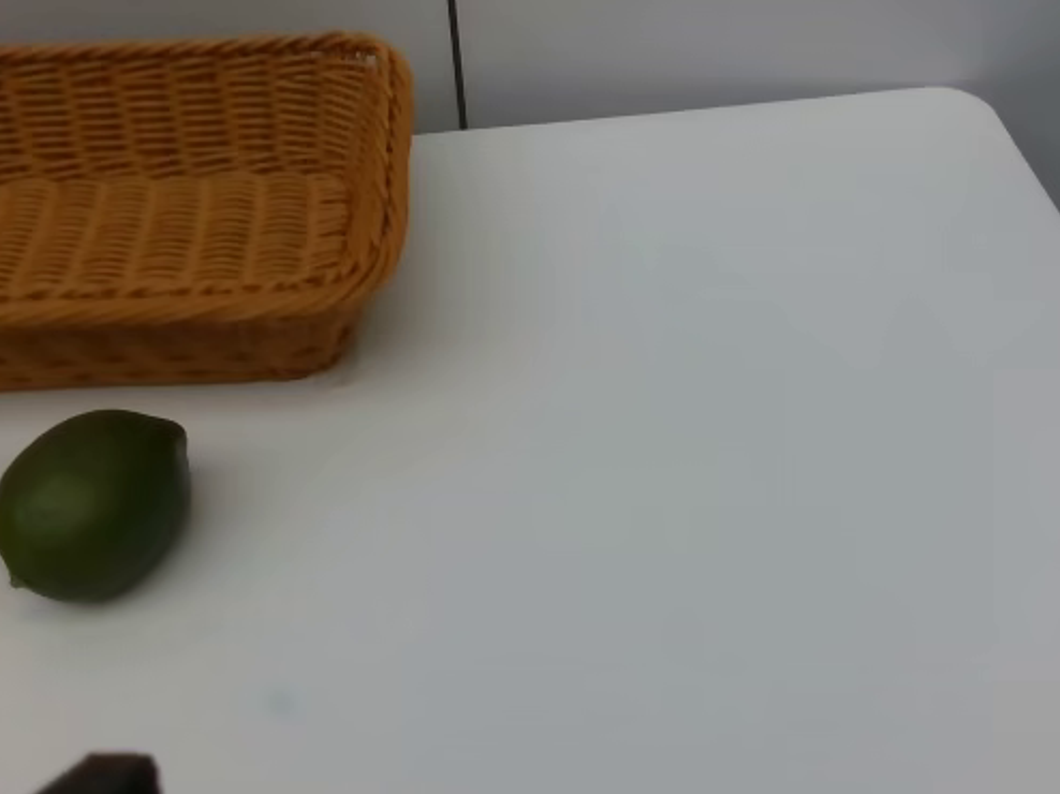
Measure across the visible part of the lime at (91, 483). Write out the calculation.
True size: about 6.9 cm
Edges: (91, 413), (91, 601)
Size in the image = 601 - 413 = 188 px
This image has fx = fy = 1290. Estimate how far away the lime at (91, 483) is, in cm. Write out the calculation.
Depth = focal length * true size / size in the image = 1290 * 6.9 / 188 = 47.3 cm
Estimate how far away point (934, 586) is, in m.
0.466
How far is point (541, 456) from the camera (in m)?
0.517
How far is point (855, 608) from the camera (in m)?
0.460
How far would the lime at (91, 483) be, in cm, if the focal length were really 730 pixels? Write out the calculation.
Depth = focal length * true size / size in the image = 730 * 6.9 / 188 = 26.8 cm
